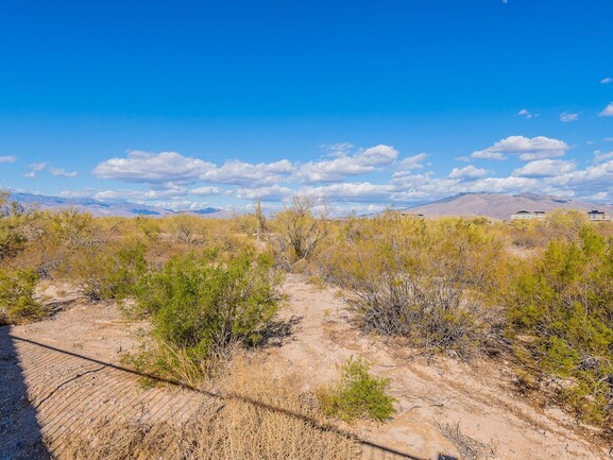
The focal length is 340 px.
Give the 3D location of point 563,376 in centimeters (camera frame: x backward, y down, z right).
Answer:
(-467, 195, 341)

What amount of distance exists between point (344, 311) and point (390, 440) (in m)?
4.73

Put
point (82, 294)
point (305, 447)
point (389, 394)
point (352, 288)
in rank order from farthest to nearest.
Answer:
1. point (82, 294)
2. point (352, 288)
3. point (389, 394)
4. point (305, 447)

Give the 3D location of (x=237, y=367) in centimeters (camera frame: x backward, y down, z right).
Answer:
(-528, 216, -109)

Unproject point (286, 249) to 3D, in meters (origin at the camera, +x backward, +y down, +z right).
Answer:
(-15.20, 0.87, -0.93)

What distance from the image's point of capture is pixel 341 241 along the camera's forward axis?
996 centimetres

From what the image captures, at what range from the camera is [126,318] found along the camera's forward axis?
7912 mm

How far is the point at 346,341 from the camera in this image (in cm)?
698

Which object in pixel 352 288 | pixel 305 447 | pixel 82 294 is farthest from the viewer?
pixel 82 294

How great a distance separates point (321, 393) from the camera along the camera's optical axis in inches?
184

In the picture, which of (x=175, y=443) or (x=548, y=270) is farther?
(x=548, y=270)

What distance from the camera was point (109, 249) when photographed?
11.6 m

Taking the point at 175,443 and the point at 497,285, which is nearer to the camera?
the point at 175,443

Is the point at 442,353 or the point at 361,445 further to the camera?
the point at 442,353

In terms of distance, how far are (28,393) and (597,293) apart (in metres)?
8.55

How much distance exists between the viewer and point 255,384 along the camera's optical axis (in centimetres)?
445

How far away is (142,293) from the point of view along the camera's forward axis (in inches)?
247

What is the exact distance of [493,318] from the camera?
6.56 m

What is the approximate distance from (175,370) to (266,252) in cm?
995

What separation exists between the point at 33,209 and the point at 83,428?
1752cm

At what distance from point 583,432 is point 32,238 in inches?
819

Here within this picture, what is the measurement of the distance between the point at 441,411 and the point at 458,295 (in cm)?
232

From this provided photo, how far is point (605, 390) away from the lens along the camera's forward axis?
14.3 ft
